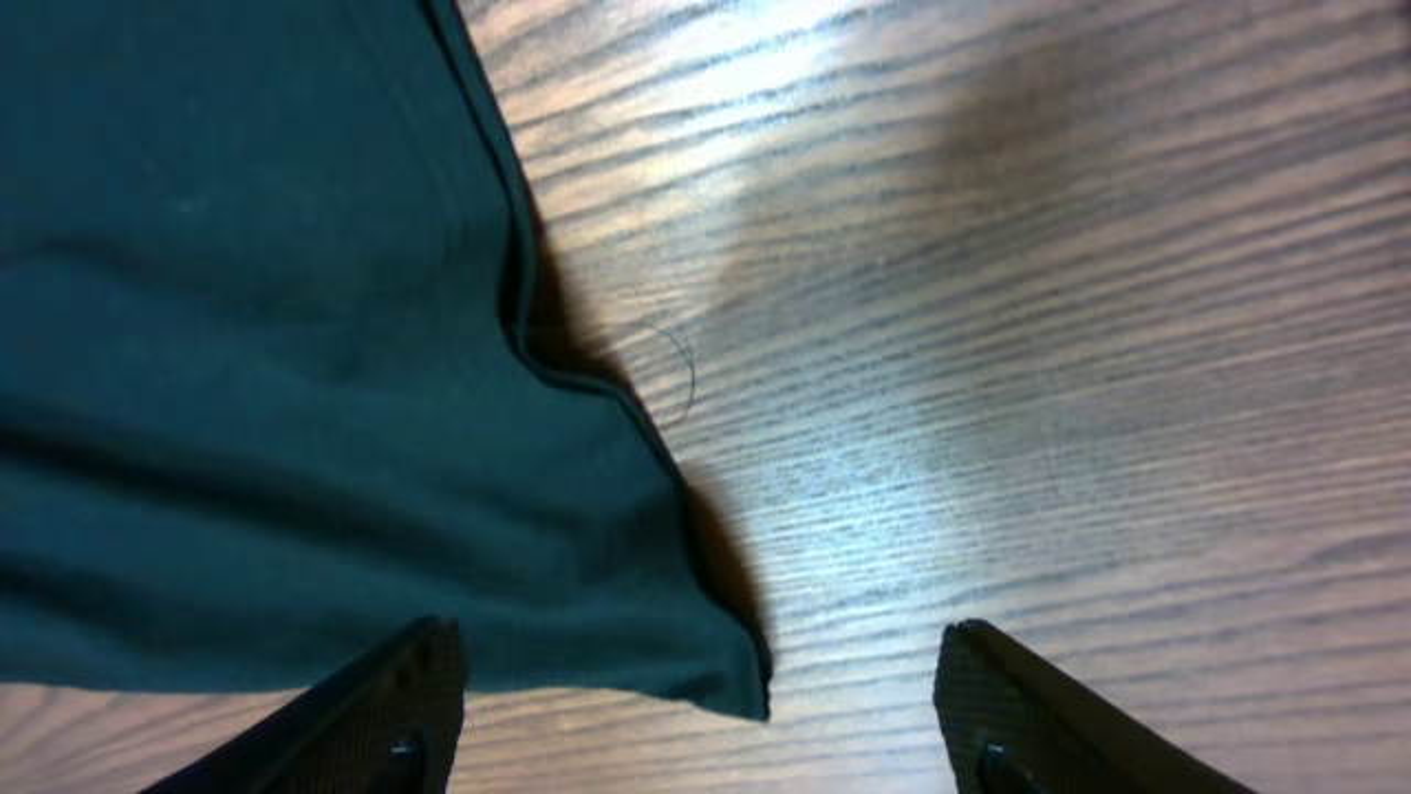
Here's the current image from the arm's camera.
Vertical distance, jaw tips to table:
8.8 centimeters
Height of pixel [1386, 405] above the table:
0.0 centimeters
